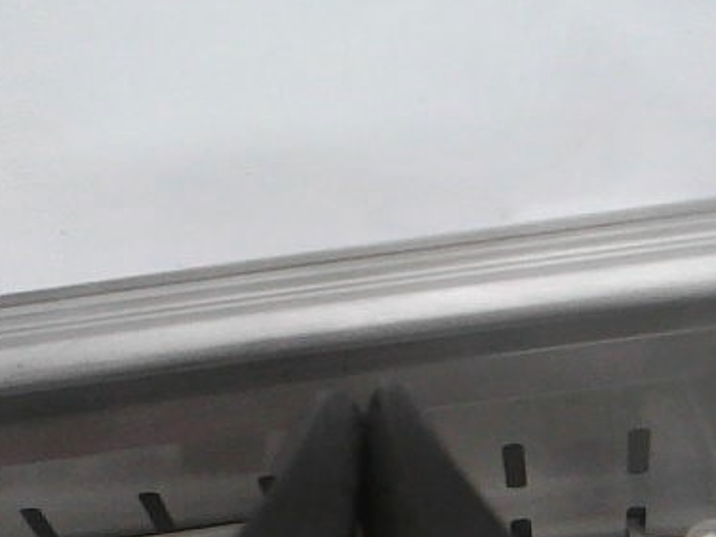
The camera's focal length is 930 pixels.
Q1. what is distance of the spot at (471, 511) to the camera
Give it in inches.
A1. I'd say 3.4 inches.

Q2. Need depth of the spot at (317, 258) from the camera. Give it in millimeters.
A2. Looks like 193 millimeters.

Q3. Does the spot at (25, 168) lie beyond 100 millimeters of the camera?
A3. yes

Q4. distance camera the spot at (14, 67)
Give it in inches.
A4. It's roughly 7.9 inches from the lens.

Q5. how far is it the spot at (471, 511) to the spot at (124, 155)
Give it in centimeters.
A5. Estimated: 13.5 centimeters.

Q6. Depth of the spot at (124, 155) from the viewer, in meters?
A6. 0.198 meters, roughly.

